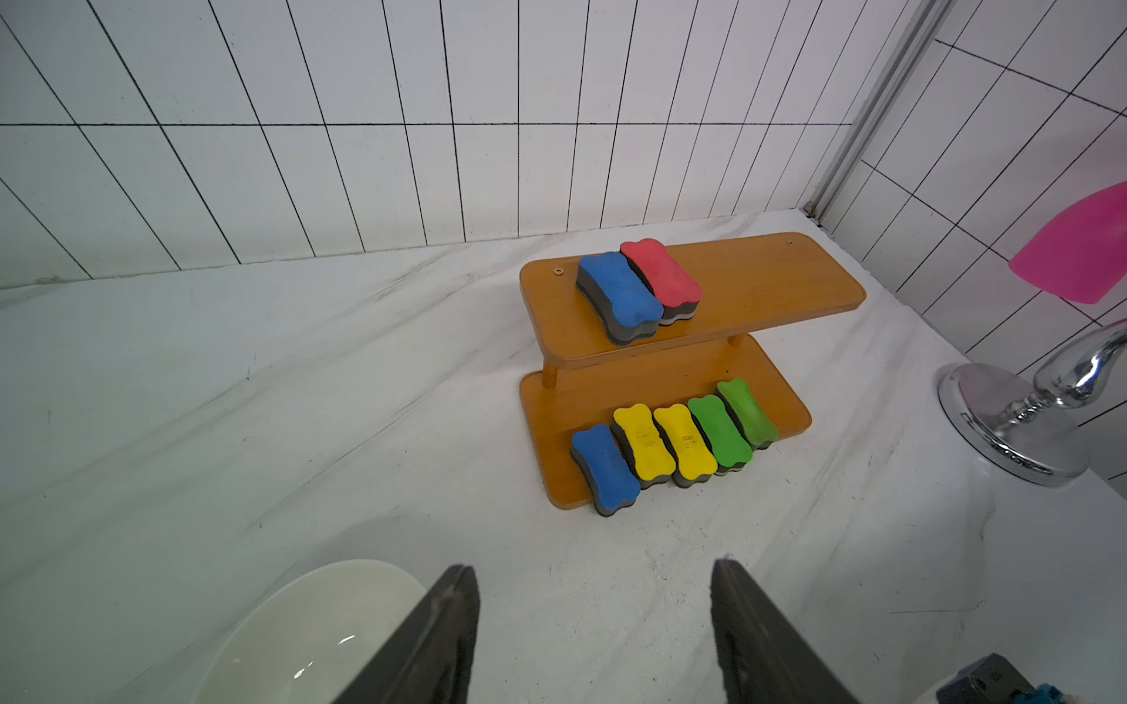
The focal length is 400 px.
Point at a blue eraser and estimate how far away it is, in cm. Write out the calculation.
Position in the image: (612, 482)
Opposite edges: (584, 477), (624, 459)
Span in pixels = √((624 - 584)² + (477 - 459)²) = 44 px
Physical span ≈ 3.7 cm
Distance from the camera = focal length · physical span / span in pixels = 400 · 3.7 / 44 = 33.6 cm
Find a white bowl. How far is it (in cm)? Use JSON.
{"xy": [303, 643], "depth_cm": 24.7}
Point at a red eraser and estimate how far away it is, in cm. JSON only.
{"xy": [667, 280], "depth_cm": 28.4}
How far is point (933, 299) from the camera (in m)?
0.64
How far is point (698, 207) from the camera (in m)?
0.69
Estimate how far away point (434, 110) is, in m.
0.44
